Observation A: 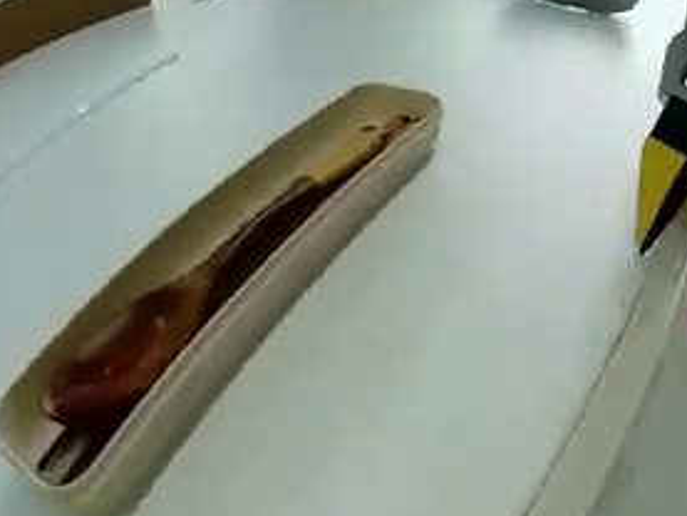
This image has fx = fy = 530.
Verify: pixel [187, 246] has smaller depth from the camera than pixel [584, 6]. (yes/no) yes
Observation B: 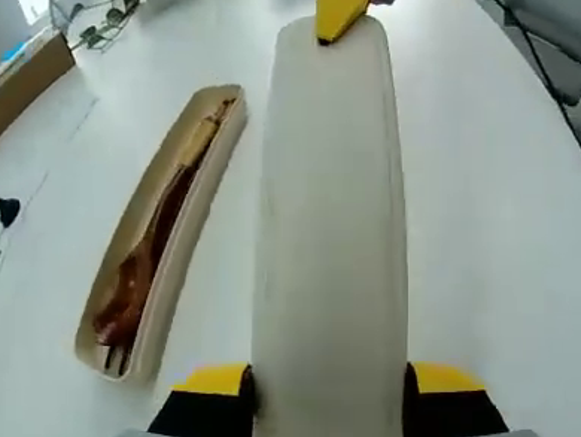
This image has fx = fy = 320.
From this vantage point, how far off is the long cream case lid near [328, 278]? Depth: 3.9 inches.
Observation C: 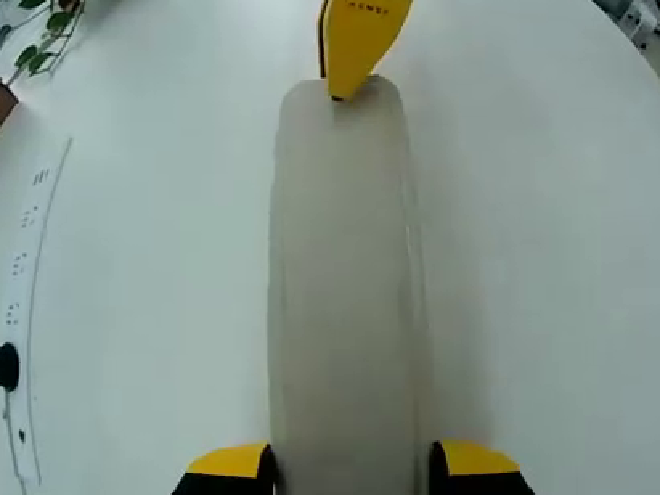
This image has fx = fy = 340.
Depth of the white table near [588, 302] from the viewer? 5.1 inches.
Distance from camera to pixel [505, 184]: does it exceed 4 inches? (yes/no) yes
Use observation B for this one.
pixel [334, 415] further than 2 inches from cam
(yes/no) yes
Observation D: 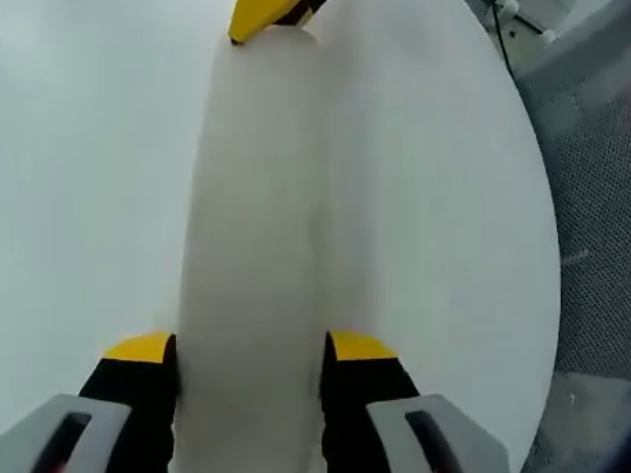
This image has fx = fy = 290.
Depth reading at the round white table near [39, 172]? Somewhere near 4.4 inches.
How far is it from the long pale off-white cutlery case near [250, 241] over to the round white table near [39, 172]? roughly 5.8 inches
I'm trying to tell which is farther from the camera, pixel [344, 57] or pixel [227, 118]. It's pixel [344, 57].
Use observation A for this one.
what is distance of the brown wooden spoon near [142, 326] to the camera 6.2 inches or so.
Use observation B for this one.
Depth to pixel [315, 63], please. Approximately 4.7 inches.
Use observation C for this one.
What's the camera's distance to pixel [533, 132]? About 6.6 inches.
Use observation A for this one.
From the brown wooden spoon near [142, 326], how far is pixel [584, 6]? About 23.1 inches.
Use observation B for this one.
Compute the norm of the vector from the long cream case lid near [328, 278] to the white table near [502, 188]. I'd say 6.3 inches.
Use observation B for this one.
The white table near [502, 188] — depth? Estimated at 7.1 inches.
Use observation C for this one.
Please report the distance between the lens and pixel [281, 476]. About 3.5 inches from the camera.
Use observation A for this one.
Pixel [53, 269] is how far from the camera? It's roughly 8.7 inches from the lens.
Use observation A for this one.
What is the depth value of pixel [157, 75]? It's about 15.5 inches away.
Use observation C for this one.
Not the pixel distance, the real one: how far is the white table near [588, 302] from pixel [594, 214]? It comes to 2.1 inches.
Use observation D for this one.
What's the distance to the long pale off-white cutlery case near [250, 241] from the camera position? Its depth is about 4.0 inches.
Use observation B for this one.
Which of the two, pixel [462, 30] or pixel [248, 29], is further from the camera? I'd go with pixel [248, 29].
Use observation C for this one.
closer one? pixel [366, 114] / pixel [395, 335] Pixel [395, 335].
